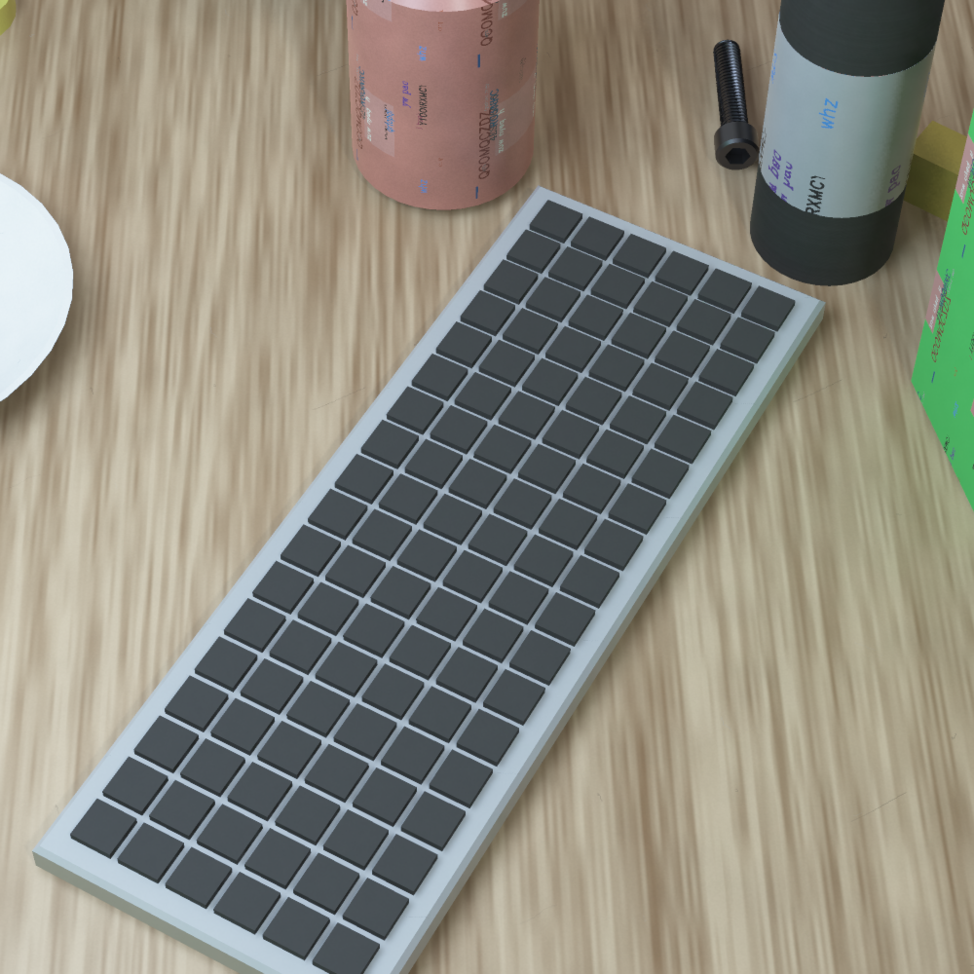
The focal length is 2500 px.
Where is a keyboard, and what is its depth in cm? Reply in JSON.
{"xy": [434, 603], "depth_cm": 89.7}
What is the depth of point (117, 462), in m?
0.956
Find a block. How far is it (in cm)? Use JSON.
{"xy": [935, 169], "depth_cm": 102.3}
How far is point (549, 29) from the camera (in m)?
1.107
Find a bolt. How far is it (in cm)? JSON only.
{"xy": [732, 111], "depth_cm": 105.6}
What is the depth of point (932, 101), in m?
1.082
